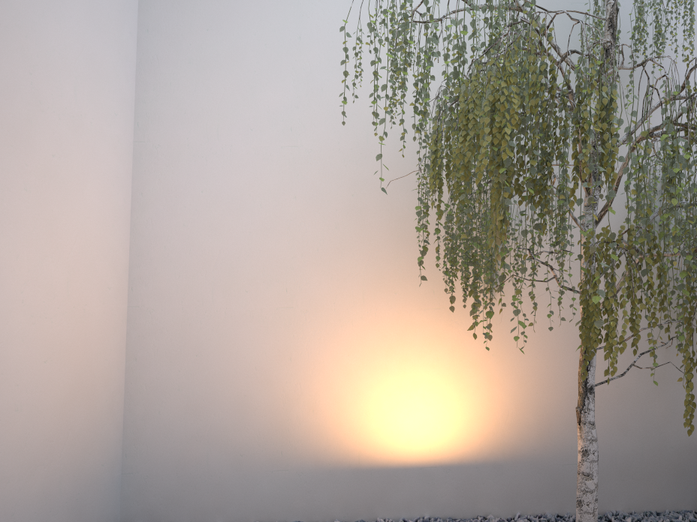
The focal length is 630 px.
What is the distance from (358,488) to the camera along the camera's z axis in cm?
344

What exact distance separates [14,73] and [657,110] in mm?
3019

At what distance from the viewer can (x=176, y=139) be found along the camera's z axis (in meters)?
3.79

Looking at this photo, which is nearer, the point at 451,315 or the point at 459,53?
the point at 459,53

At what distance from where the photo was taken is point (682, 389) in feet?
10.5

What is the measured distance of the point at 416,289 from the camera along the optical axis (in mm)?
3508

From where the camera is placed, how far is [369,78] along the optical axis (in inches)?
145

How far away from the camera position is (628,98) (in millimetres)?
3443

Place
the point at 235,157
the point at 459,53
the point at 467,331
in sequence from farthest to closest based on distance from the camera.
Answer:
the point at 235,157 > the point at 467,331 > the point at 459,53

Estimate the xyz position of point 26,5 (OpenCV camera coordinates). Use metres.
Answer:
(-1.23, -0.99, 3.00)

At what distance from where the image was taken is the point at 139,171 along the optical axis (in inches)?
150

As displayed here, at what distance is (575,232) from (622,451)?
1282 millimetres

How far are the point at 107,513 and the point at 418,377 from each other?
1.67 meters

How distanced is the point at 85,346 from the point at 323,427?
3.87ft

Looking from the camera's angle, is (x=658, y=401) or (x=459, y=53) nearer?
(x=459, y=53)

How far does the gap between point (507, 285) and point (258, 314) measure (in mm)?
1350

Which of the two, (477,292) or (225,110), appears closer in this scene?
(477,292)

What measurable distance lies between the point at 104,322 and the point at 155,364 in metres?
0.34

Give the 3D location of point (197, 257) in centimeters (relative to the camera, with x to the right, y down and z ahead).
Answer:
(-77, -1, 371)

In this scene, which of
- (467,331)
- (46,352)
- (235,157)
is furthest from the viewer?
(235,157)

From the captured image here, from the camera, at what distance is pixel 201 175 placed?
375cm

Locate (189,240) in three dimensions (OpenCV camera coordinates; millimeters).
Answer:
(-816, -99, 3722)

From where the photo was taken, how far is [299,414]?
11.6ft
